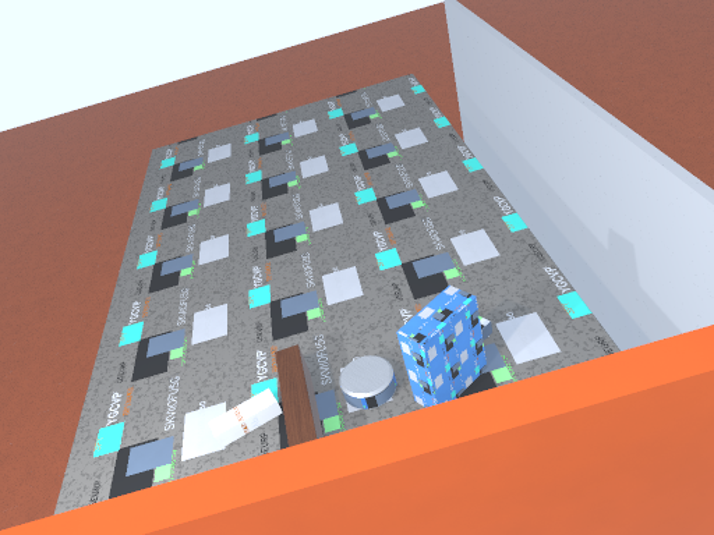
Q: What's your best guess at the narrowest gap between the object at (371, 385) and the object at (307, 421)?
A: 4.5 cm
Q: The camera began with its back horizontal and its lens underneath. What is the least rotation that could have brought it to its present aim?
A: 54 degrees
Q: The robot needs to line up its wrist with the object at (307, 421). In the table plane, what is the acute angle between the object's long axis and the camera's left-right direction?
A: 78 degrees
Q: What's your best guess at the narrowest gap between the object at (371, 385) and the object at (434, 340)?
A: 3.5 cm
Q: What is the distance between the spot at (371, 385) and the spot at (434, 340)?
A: 15.2 cm
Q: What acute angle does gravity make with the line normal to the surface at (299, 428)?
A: 0 degrees
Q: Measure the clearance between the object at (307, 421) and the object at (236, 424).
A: 1.6 cm
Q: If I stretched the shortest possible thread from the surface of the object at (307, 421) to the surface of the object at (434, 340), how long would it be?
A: 14.6 cm
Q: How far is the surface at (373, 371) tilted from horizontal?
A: 0 degrees
